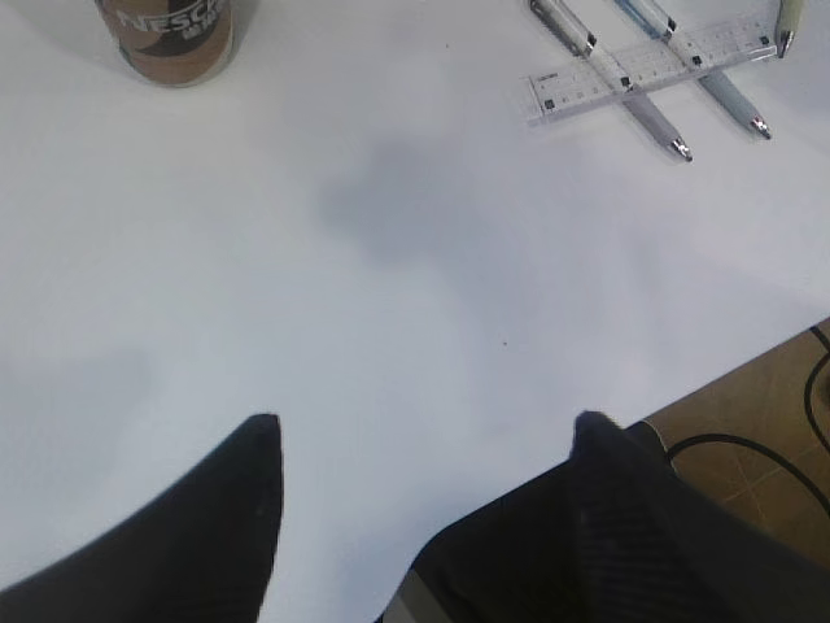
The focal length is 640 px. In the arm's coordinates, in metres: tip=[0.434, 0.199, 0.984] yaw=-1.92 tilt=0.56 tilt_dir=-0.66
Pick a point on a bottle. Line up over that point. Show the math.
Bottle: pixel (177, 42)
Going straight down, the gripper lands at: (344, 416)
Offset right in the picture: about -0.081 m
Offset up in the picture: about 0.167 m
Picture right, in the arm's axes = (cos(yaw), sin(yaw)) = (cos(-1.92), sin(-1.92)) = (-0.342, -0.940)
Picture up, in the arm's axes = (-sin(yaw), cos(yaw)) = (0.940, -0.342)
Move = offset right * picture right + offset up * picture up = -0.081 * (-0.342, -0.940) + 0.167 * (0.940, -0.342) = (0.185, 0.019) m
New position = tip + move = (0.434, 0.199) + (0.185, 0.019) = (0.619, 0.218) m
Length of the move = sqrt(0.185^2 + 0.019^2) = 0.186 m
Lined up before the move (within 0.02 m)? 0.186 >= 0.02, so no
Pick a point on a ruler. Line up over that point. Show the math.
Ruler: pixel (572, 90)
Going straight down, the gripper lands at: (344, 416)
Offset right in the picture: about 0.127 m
Offset up in the picture: about 0.185 m
Picture right, in the arm's axes = (cos(yaw), sin(yaw)) = (cos(-1.92), sin(-1.92)) = (-0.342, -0.940)
Picture up, in the arm's axes = (-sin(yaw), cos(yaw)) = (0.940, -0.342)
Move = offset right * picture right + offset up * picture up = 0.127 * (-0.342, -0.940) + 0.185 * (0.940, -0.342) = (0.130, -0.183) m
New position = tip + move = (0.434, 0.199) + (0.130, -0.183) = (0.564, 0.016) m
Length of the move = sqrt(0.130^2 + (-0.183)^2) = 0.224 m
Lined up before the move (within 0.02 m)? 0.224 >= 0.02, so no
